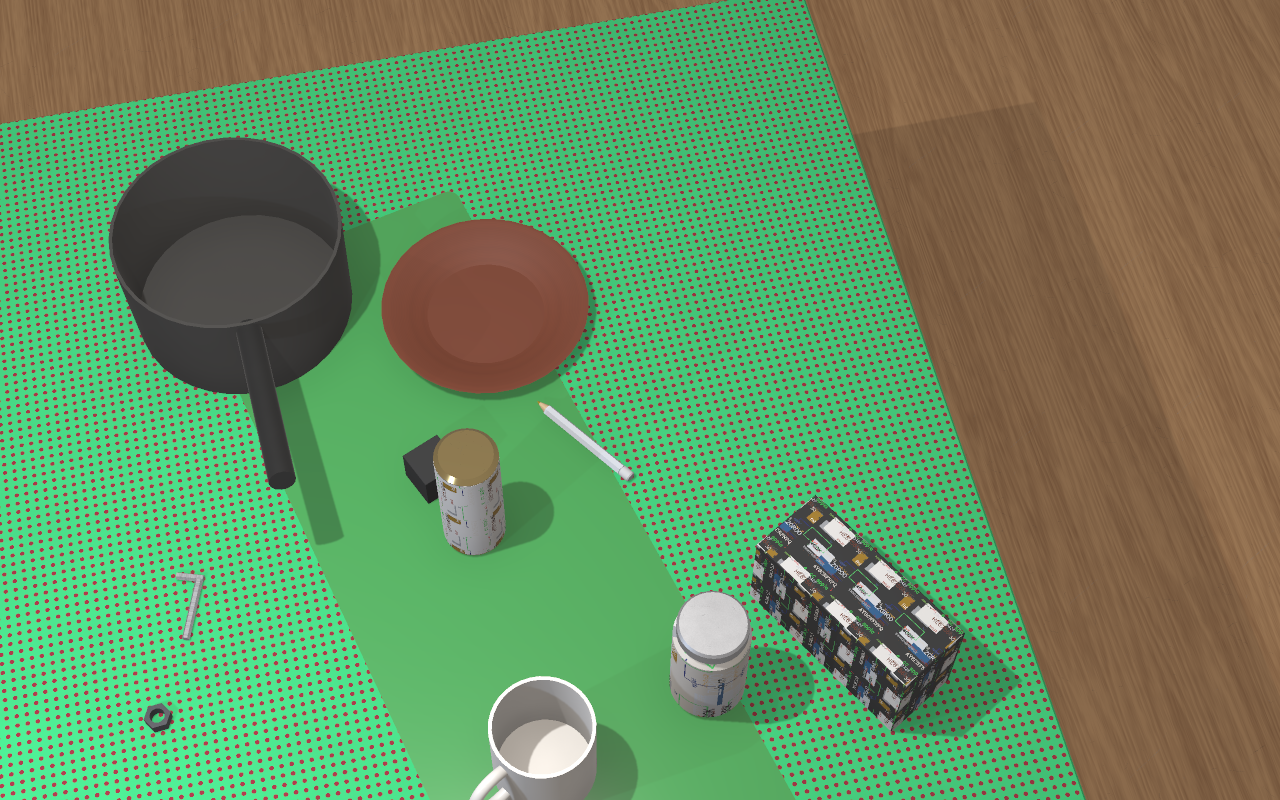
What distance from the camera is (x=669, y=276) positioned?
6.318ft

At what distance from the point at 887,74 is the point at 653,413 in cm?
143.7

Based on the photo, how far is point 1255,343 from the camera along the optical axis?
2.919m

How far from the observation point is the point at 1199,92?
314.0cm

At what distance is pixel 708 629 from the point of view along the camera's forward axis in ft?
5.299

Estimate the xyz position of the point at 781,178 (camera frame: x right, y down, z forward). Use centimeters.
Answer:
(13.4, -21.0, 198.3)

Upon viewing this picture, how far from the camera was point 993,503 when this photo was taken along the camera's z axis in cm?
278.7

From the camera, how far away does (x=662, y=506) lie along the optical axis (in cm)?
180.6

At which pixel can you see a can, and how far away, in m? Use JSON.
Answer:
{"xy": [470, 491], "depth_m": 1.675}

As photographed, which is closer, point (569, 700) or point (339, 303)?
point (569, 700)

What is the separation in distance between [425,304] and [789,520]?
1.380 ft

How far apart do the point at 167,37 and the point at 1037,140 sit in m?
1.315

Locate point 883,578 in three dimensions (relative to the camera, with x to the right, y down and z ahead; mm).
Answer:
(194, 142, 1668)

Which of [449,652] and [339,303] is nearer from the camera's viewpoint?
[449,652]

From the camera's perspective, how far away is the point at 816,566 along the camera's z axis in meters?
1.672

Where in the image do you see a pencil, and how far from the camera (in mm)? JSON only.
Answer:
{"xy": [587, 441], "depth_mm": 1827}

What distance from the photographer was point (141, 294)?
1.901 m

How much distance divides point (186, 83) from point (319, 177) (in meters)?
1.371

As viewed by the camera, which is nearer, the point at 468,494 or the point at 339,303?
the point at 468,494
